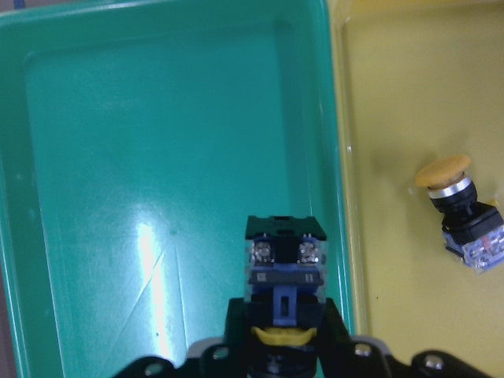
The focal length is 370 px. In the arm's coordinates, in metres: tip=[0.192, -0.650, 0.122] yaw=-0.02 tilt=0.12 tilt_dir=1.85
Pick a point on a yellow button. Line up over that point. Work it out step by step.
Yellow button: at (443, 172)
Spot straight below the gripper: (280, 320)
Error right in the image ≈ 0.113 m
Error up in the image ≈ 0.066 m
Image right, in the arm's axes = (cos(yaw), sin(yaw)) = (cos(-0.02), sin(-0.02)) = (1.000, -0.020)
Image up, in the arm's axes = (-sin(yaw), cos(yaw)) = (0.020, 1.000)
Move = error right * image right + error up * image up = 0.113 * (1.000, -0.020) + 0.066 * (0.020, 1.000) = (0.114, 0.064) m
Target = tip + move = (0.192, -0.650) + (0.114, 0.064) = (0.306, -0.586) m
Length of the move = sqrt(0.114^2 + 0.064^2) = 0.131 m
Already lined up (within 0.02 m)? 0.131 >= 0.02, so no
